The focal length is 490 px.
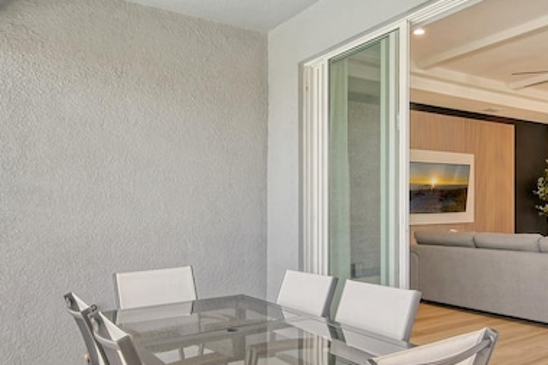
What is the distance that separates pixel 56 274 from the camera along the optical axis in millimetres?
3561

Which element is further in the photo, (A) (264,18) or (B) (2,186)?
(A) (264,18)

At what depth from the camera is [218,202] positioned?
4186 millimetres

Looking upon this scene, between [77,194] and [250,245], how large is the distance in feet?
4.69

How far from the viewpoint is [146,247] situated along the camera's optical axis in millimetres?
3868

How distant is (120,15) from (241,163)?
144 centimetres

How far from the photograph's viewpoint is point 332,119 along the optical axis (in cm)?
385

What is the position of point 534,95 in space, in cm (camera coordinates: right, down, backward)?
(391, -130, -723)

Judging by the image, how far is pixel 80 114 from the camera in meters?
3.69

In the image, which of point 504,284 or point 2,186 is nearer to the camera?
point 2,186

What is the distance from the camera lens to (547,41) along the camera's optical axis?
16.3 feet

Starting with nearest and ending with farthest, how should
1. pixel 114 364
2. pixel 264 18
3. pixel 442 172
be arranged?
1. pixel 114 364
2. pixel 264 18
3. pixel 442 172

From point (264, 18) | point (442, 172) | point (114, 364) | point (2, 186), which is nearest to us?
point (114, 364)

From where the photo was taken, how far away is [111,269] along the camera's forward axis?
3733 millimetres

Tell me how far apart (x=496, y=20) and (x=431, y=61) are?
1.26 metres

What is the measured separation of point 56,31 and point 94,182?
1.06 m

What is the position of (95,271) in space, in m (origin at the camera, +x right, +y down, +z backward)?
(-1.29, 0.66, -3.68)

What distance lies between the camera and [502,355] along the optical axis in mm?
3621

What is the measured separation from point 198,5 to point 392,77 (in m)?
1.65

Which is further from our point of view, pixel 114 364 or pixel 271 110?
pixel 271 110

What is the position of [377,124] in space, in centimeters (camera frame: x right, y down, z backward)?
(70, -39, -332)

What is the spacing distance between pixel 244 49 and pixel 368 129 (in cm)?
152

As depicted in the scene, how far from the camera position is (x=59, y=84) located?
11.9 feet
